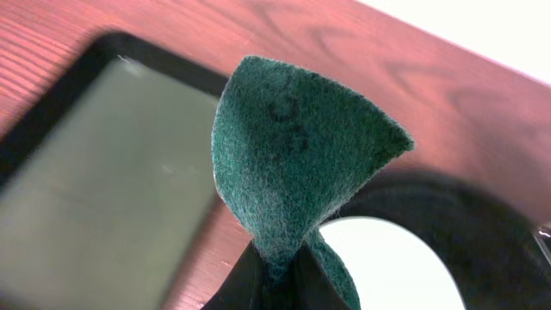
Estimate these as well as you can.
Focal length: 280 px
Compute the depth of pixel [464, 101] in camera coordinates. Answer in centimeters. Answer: Around 36.3 cm.
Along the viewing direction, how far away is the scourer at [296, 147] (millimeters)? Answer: Around 79 mm.
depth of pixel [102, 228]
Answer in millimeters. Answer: Around 249 mm.
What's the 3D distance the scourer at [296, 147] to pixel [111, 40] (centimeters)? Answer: Around 31.6 cm.
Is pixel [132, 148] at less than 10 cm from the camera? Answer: No.
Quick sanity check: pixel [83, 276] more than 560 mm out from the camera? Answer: No.
